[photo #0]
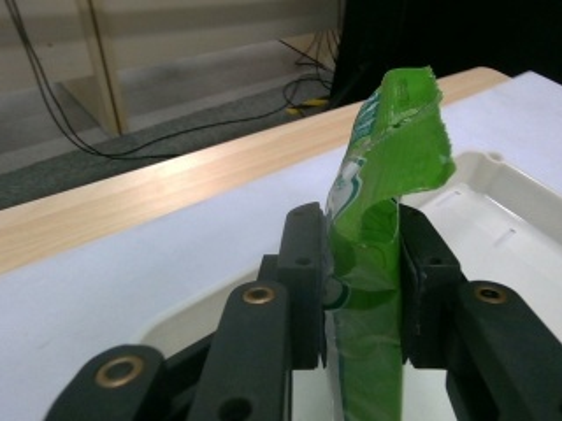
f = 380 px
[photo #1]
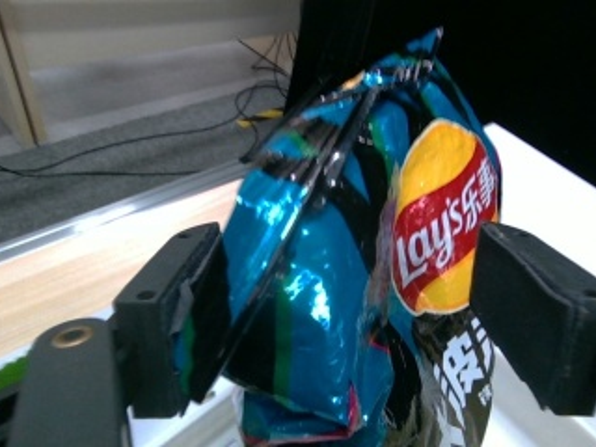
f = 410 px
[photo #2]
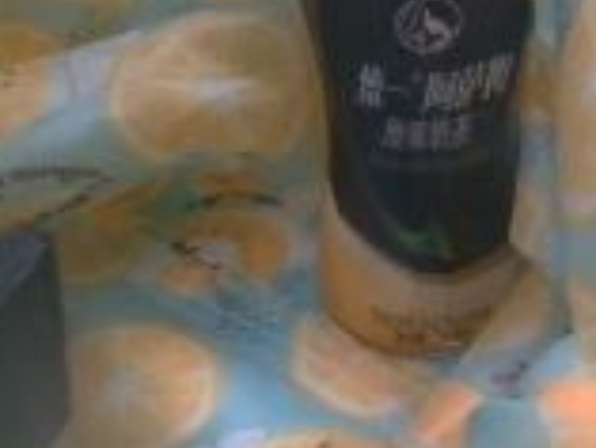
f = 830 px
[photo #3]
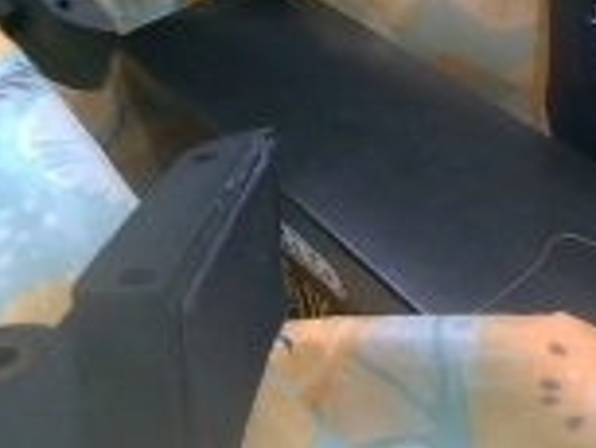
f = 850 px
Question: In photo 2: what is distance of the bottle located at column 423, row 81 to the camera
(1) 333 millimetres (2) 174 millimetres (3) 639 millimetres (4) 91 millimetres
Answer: 2

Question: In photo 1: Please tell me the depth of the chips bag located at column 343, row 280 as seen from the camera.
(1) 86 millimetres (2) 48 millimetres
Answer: 1

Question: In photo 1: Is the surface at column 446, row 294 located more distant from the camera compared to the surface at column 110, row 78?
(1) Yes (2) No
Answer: 2

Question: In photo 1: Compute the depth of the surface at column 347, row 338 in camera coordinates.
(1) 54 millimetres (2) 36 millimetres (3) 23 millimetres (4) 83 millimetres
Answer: 4

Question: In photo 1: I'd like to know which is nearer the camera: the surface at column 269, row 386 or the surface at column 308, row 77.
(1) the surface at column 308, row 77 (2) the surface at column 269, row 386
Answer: 2

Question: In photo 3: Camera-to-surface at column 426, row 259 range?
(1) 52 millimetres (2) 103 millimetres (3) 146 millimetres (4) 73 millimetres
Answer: 3

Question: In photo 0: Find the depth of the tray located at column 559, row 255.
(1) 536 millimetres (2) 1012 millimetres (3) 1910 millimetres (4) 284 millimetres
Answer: 4

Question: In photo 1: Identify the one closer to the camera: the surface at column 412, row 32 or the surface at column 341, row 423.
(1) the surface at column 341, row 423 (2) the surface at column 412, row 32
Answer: 1

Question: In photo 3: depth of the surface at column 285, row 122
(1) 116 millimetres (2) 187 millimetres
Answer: 2

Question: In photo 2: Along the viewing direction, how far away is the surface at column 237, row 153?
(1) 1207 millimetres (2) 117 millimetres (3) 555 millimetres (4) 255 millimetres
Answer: 4

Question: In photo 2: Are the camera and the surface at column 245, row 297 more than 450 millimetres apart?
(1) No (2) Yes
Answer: 1

